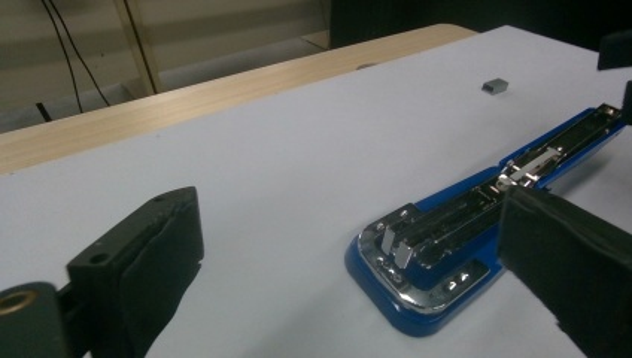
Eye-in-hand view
Which of these is closer to the viewer: the surface at [125, 296] or the surface at [479, 54]?
=> surface at [125, 296]
Determine the distance from the stapler at [477, 217] to the surface at [118, 178]. [inches] Just the number.
=> 8.5
Looking at this photo, would you say the stapler at [477, 217] is nearer to the camera than the surface at [611, 284]? Yes or no?
=> no
Tell me how far into the scene the surface at [249, 287] sits, measured from the camera. [inches] Just the number.
=> 6.2
